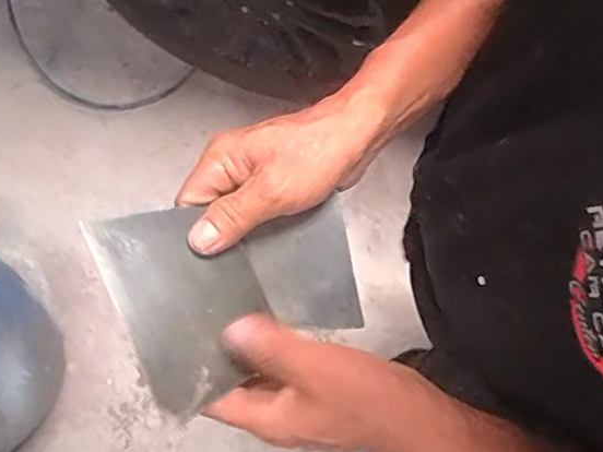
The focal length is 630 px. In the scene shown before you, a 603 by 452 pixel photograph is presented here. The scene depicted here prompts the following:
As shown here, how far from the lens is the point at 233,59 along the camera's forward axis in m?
1.49

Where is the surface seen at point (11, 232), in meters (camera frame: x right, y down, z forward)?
(-0.685, 0.014, 1.480)

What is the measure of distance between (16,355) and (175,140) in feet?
2.22

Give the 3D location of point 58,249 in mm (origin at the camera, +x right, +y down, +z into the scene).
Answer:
(-582, 56, 1500)

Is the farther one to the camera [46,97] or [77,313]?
[46,97]

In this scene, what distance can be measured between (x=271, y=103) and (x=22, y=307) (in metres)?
0.81

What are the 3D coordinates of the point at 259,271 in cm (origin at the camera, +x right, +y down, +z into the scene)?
(-2.6, 2.8, 39.2)

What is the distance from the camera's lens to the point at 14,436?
4.027 feet

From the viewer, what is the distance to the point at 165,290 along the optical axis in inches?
14.17

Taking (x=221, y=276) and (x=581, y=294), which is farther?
(x=221, y=276)

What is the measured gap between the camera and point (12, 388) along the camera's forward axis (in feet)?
3.61

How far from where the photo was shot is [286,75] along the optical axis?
152.4 cm

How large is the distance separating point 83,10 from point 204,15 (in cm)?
52.9

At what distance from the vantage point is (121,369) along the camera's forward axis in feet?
4.58

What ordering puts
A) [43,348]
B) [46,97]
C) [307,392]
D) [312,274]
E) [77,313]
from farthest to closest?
[46,97]
[77,313]
[43,348]
[312,274]
[307,392]

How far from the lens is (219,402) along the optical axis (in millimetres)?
355

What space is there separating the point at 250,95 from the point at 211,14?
0.31 meters

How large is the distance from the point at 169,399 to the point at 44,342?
95.2 centimetres

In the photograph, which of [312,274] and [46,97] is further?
[46,97]

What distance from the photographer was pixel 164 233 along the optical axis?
1.218 feet

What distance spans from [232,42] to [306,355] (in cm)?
120.0

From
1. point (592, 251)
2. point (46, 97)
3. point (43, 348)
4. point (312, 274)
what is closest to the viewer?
point (592, 251)

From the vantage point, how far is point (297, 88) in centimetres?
156.6
